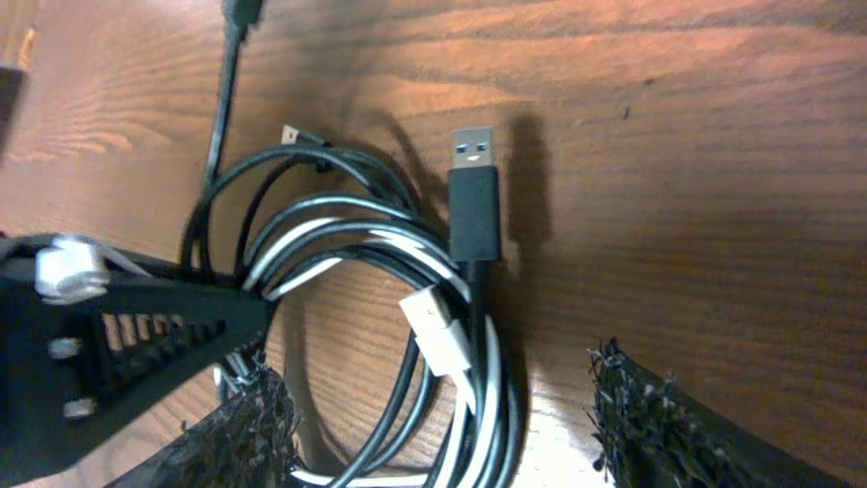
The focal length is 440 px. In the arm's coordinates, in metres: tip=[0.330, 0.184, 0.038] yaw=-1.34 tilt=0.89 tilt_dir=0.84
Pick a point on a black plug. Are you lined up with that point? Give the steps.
Black plug: pixel (473, 210)
Going straight down, the gripper lands at: (506, 393)
Error right in the image ≈ 0.001 m
Error up in the image ≈ 0.049 m
Image right, in the arm's axes = (cos(yaw), sin(yaw)) = (cos(-1.34), sin(-1.34)) = (0.229, -0.973)
Image up, in the arm's axes = (-sin(yaw), cos(yaw)) = (0.973, 0.229)
Move = error right · image right + error up · image up = 0.001 · (0.229, -0.973) + 0.049 · (0.973, 0.229) = (0.048, 0.010) m
Target = tip + move = (0.330, 0.184) + (0.048, 0.010) = (0.378, 0.194) m
Distance to move = √(0.048² + 0.010²) = 0.049 m
Lined up (within 0.02 m)? 0.049 ≥ 0.02, so no
